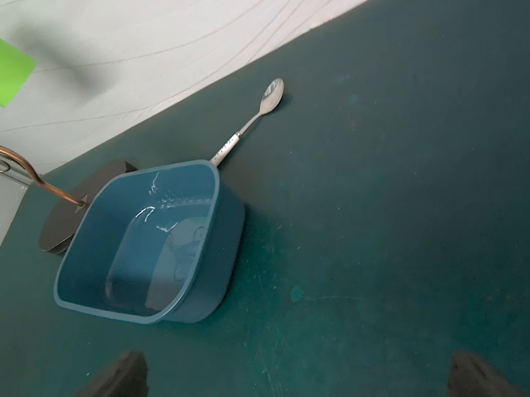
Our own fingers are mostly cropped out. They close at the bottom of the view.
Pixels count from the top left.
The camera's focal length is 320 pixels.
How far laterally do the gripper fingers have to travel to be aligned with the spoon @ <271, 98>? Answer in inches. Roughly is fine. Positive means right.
-1
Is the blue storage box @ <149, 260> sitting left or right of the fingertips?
left
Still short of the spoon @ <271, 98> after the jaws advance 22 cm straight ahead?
yes
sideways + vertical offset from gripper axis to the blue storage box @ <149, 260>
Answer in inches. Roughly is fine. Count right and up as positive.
(-7, -7)
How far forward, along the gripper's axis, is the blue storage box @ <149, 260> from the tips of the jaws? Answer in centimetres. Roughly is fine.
28
